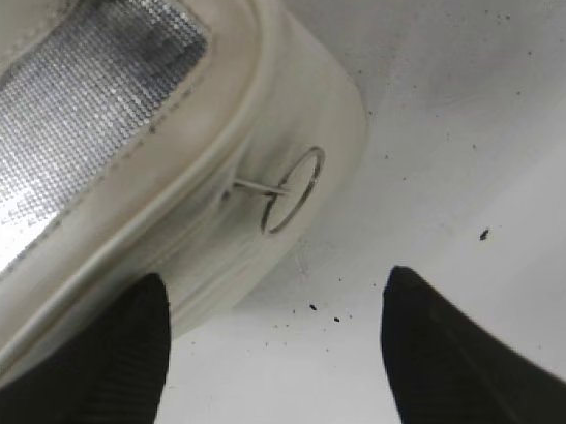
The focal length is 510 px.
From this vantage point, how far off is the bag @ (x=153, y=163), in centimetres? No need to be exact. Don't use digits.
ten centimetres
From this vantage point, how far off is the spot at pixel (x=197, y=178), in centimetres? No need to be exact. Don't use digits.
ten centimetres
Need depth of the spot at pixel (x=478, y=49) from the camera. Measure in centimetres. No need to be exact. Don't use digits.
nineteen centimetres
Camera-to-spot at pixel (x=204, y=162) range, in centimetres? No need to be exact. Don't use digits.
ten centimetres
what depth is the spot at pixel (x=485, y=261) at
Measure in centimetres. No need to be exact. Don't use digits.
nineteen centimetres
